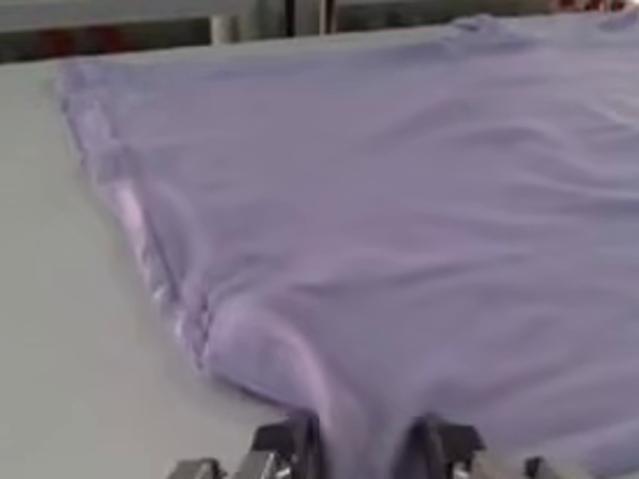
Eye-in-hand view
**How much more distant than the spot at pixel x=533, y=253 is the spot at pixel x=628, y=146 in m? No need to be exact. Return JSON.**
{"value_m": 0.11}

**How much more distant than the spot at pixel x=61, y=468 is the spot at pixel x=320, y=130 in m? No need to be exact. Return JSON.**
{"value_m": 0.22}

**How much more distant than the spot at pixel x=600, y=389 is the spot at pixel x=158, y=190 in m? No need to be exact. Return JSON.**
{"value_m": 0.11}

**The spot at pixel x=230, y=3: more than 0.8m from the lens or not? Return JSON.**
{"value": true}

